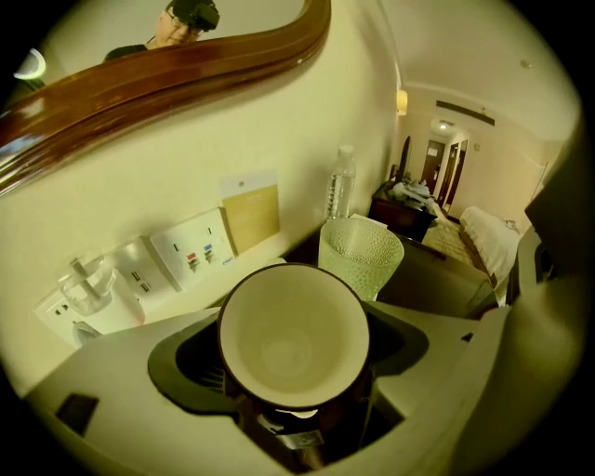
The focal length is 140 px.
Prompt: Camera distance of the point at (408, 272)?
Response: I'd estimate 254mm.

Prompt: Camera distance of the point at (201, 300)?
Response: I'd estimate 186mm.

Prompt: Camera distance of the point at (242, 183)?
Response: I'd estimate 180mm.

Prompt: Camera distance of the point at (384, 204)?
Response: I'd estimate 948mm.

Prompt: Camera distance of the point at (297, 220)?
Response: I'd estimate 314mm.

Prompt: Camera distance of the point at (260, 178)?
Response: I'd estimate 199mm.

